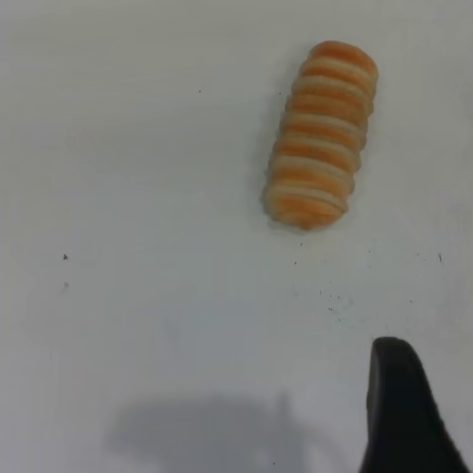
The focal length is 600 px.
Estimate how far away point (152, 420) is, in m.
0.407
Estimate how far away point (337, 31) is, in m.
0.496
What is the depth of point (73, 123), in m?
0.461
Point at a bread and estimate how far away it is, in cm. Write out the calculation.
Position in the image: (314, 163)
Edge pixels: (296, 225), (349, 45)
Size in pixels = sqrt((349 - 296)^2 + (225 - 45)^2) = 188 px
Physical size: about 14.3 cm
Depth = focal length * physical size / size in pixels = 600 * 14.3 / 188 = 45.6 cm
